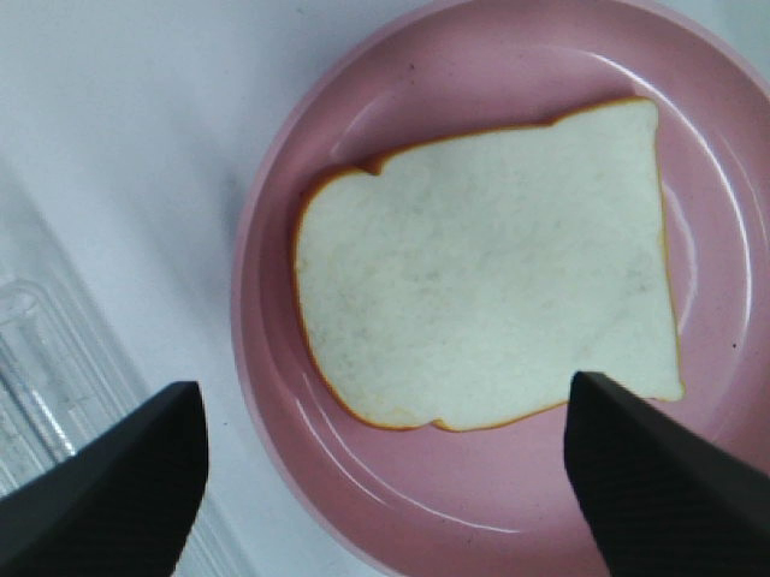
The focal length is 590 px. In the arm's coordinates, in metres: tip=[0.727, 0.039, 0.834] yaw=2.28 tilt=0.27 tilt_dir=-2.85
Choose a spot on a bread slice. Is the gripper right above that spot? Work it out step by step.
Bread slice: pixel (490, 267)
Where the gripper would land: (352, 328)
Offset right in the image ~ 0.046 m
Offset up in the image ~ 0.021 m
Image right, in the arm's axes = (cos(yaw), sin(yaw)) = (cos(2.28), sin(2.28)) = (-0.651, 0.759)
Image up, in the arm's axes = (-sin(yaw), cos(yaw)) = (-0.759, -0.651)
Move = offset right * image right + offset up * image up = 0.046 * (-0.651, 0.759) + 0.021 * (-0.759, -0.651) = (-0.046, 0.021) m
New position = tip + move = (0.727, 0.039) + (-0.046, 0.021) = (0.681, 0.060) m
Distance to move = sqrt((-0.046)**2 + 0.021**2) = 0.051 m
Lined up (within 0.02 m)? 0.051 >= 0.02, so no
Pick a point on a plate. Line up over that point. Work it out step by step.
Plate: pixel (426, 501)
Where the gripper would land: (352, 328)
Offset right in the image ~ 0.031 m
Offset up in the image ~ -0.071 m
Image right, in the arm's axes = (cos(yaw), sin(yaw)) = (cos(2.28), sin(2.28)) = (-0.651, 0.759)
Image up, in the arm's axes = (-sin(yaw), cos(yaw)) = (-0.759, -0.651)
Move = offset right * image right + offset up * image up = 0.031 * (-0.651, 0.759) + (-0.071) * (-0.759, -0.651) = (0.034, 0.070) m
New position = tip + move = (0.727, 0.039) + (0.034, 0.070) = (0.761, 0.109) m
Distance to move = sqrt(0.034**2 + 0.070**2) = 0.078 m
Already lined up (within 0.02 m)? 0.078 >= 0.02, so no
